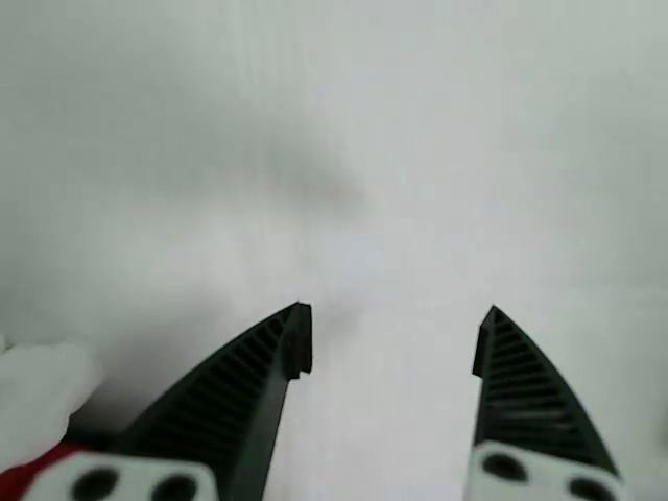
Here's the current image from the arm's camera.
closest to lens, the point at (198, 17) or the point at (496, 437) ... the point at (496, 437)
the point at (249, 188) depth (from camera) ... 15.6 centimetres
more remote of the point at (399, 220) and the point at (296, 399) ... the point at (296, 399)
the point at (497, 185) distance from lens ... 15.5 centimetres
